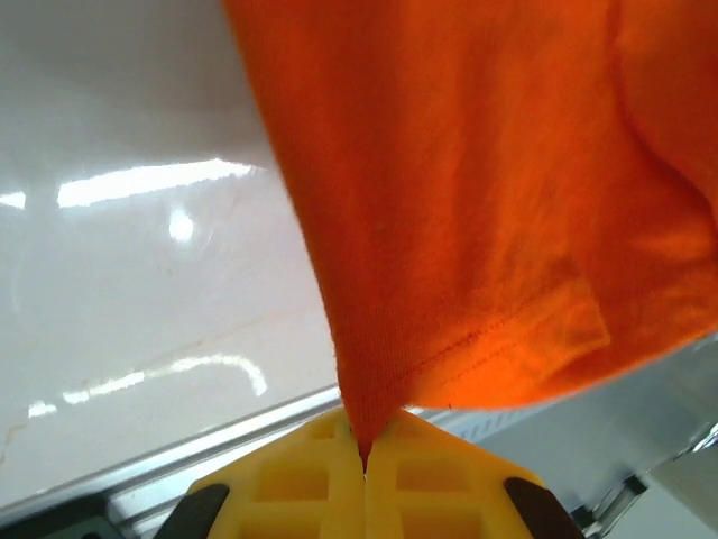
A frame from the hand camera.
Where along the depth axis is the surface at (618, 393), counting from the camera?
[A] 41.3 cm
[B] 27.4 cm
A
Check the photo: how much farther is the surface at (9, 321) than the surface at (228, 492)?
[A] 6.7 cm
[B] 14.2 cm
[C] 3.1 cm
A
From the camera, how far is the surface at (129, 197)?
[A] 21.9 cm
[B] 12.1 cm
B
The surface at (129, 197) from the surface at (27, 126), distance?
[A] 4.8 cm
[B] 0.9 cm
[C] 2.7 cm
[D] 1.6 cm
C
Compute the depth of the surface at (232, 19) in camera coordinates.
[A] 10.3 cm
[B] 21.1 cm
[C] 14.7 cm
A
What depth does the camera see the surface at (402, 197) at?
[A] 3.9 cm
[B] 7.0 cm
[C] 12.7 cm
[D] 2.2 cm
C
